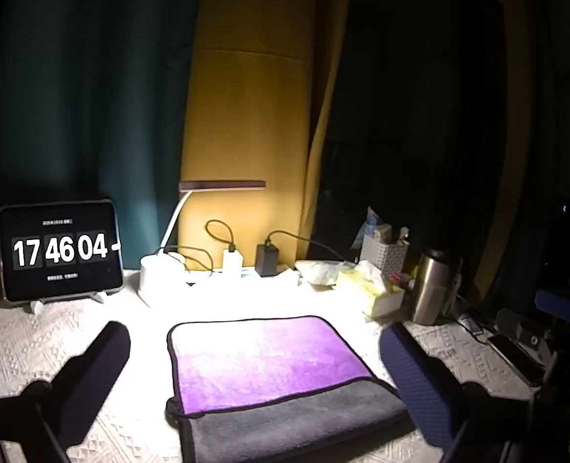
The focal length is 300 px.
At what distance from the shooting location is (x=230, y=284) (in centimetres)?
62.5

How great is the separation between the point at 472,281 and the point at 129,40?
4.930 ft

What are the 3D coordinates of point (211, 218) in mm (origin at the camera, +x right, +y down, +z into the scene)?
(-160, -29, 641)

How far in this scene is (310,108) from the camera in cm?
59.2

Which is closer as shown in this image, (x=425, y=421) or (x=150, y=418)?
(x=425, y=421)

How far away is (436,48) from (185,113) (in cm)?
88.8

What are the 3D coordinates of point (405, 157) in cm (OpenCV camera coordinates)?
(37.0, -22.4, 84.5)

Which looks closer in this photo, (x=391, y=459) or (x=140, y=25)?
(x=391, y=459)

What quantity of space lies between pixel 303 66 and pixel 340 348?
1.803ft

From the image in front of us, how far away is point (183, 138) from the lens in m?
0.568

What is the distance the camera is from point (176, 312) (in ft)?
1.701

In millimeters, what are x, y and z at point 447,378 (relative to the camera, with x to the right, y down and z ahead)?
(52, 44, 74)

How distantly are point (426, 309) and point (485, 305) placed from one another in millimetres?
814

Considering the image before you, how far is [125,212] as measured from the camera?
1.825 feet

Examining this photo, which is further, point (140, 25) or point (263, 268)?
point (263, 268)

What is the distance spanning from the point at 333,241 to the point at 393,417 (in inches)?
21.35

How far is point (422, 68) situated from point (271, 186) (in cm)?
67.4

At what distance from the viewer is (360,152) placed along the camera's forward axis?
0.773 meters

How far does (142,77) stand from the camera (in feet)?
1.574

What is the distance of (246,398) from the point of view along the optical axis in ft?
1.164

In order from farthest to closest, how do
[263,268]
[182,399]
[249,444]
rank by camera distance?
[263,268]
[182,399]
[249,444]

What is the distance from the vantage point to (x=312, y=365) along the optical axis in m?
0.441

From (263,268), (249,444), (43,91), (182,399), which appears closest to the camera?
(249,444)
